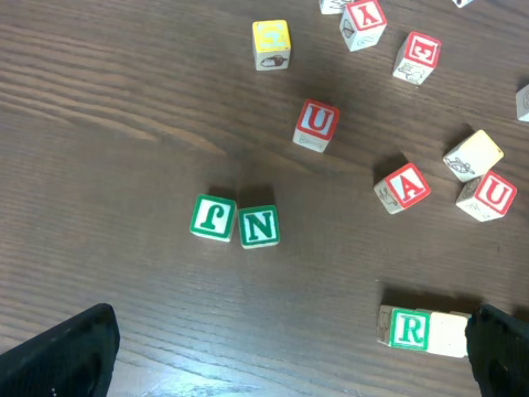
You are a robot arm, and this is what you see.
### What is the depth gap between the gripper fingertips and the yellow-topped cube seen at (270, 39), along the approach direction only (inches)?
10.4 inches

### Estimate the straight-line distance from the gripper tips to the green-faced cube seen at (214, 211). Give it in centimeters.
18.8 centimeters

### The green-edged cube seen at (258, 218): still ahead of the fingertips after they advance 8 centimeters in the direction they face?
yes

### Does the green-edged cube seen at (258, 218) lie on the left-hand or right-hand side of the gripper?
left

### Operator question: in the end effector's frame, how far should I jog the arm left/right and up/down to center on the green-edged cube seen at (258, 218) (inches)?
0.9 inches left, 2.5 inches down

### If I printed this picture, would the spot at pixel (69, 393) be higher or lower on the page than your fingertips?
lower

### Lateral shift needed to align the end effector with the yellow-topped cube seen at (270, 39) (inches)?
0.6 inches left

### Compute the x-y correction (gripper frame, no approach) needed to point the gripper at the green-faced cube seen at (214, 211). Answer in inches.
2.2 inches left, 2.2 inches down

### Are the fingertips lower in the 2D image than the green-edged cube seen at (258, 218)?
yes

